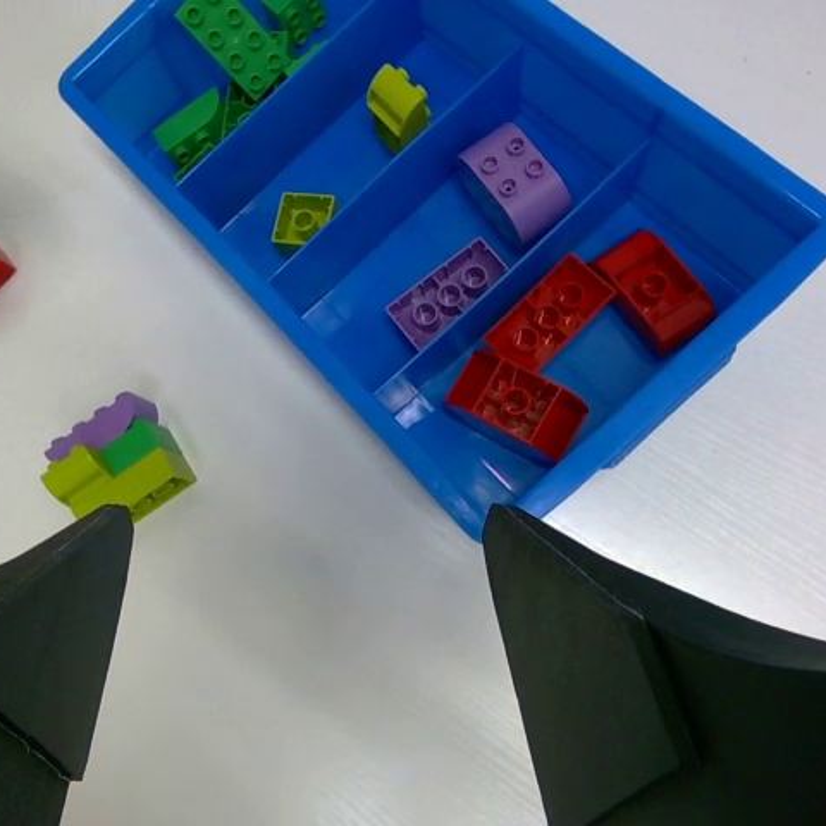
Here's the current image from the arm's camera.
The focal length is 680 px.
Prompt: From the camera's view, does putting your hand on the left side of the purple lego at (515, 181) and pushing move the purple lego at (515, 181) toward the green lego at (224, 26)?
Response: no

Prompt: If I tell someone standing where the camera is to look right of the green lego at (224, 26) to find the purple lego at (515, 181), is that correct advice?
Response: yes

Prompt: If a level laser beam moves downward across the image from its top, which of the purple lego at (515, 181) or the green lego at (224, 26) does it cross first?
Response: the green lego

